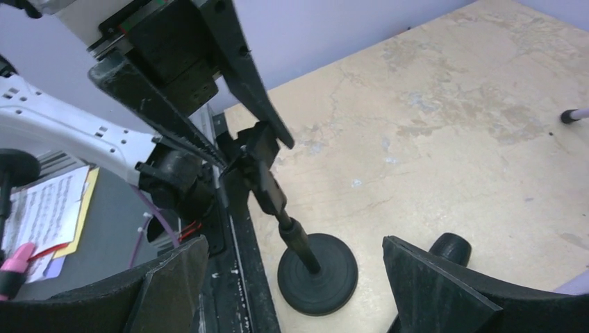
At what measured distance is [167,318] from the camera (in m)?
0.098

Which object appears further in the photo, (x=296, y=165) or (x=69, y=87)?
(x=69, y=87)

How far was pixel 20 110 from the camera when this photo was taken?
1.202 ft

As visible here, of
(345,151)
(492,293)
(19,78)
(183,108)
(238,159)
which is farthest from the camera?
(345,151)

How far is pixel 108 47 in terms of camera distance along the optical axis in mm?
162

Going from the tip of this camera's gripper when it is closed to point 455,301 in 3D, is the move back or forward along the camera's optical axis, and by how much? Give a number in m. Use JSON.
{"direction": "back", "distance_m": 0.067}

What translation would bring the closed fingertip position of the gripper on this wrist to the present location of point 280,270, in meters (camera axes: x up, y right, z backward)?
(-0.105, -0.024, -0.277)

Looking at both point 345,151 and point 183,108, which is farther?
point 345,151

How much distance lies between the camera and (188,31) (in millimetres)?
185

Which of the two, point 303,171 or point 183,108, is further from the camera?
point 303,171

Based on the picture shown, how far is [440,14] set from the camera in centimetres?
73.0

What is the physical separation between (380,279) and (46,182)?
0.766 meters

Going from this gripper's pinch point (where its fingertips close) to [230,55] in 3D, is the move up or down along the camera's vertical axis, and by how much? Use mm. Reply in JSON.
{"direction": "up", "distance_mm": 109}

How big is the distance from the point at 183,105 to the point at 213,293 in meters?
0.305

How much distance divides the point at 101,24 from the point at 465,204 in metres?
0.441

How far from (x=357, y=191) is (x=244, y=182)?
289 millimetres

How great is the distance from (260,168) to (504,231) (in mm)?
344

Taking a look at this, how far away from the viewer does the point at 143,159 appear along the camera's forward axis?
1.347ft

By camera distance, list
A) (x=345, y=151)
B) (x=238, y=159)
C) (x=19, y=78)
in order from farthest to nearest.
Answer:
(x=345, y=151)
(x=19, y=78)
(x=238, y=159)

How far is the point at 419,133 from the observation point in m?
0.512

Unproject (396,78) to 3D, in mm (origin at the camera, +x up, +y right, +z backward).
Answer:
(186, 196, -612)

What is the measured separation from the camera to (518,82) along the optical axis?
52.4 centimetres

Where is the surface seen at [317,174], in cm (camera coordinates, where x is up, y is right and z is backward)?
(-0.7, 2.9, -51.8)

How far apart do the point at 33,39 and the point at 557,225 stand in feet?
2.821

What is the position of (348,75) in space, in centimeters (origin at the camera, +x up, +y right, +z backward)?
(20.7, 10.6, -66.0)

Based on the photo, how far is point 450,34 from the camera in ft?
2.148

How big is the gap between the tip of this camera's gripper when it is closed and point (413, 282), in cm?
5.8
